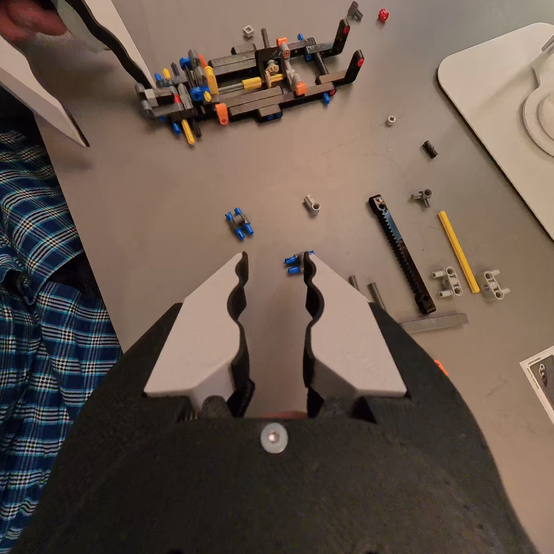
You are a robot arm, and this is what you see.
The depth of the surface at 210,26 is 224 mm.
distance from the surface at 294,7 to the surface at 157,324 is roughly 334 mm
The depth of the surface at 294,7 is 236 mm.
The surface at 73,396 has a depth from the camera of 164 mm.
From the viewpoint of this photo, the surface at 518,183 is 207 mm away.
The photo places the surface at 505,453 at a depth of 165 mm.
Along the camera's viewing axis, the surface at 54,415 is 164 mm out.
